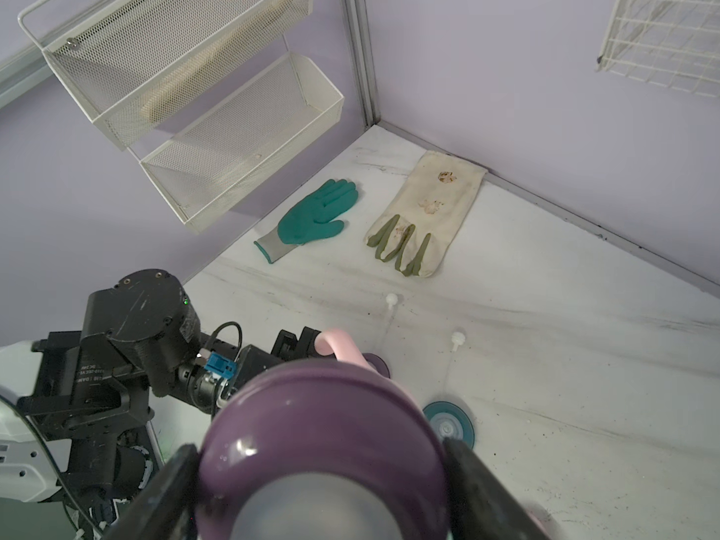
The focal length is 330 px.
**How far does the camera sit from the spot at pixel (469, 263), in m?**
approx. 0.565 m

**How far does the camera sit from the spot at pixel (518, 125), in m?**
approx. 0.569 m

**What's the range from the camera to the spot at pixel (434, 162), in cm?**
approx. 68.1 cm

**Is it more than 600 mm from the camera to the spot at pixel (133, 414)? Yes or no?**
no

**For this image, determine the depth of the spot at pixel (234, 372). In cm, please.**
approx. 24.3 cm

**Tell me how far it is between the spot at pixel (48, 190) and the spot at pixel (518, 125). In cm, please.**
approx. 74.0 cm

